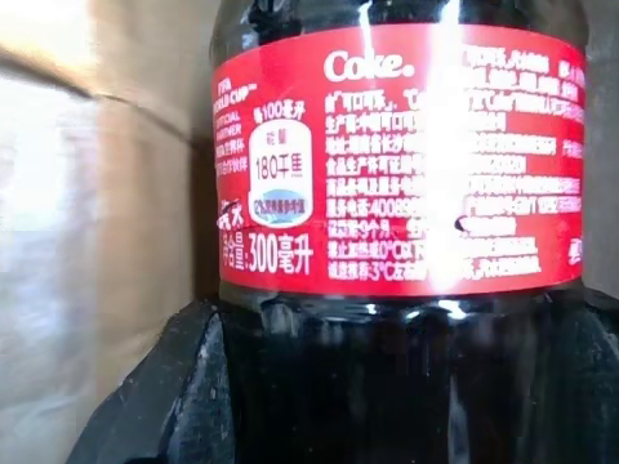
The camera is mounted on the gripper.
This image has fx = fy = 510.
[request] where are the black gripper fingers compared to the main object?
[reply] they're on either side of the lower part of the bottle, below its red label.
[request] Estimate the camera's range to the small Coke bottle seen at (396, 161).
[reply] ~67 millimeters.
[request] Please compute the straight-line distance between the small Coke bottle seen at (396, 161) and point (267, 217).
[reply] ~20 millimeters.
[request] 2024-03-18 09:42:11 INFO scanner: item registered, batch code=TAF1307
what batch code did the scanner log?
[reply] the batch code logged was TAF1307.
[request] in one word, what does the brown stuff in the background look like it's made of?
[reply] cardboard
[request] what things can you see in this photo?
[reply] there's a coke bottle with a red label, black gripper fingers and some brown cardboard-looking surfaces.
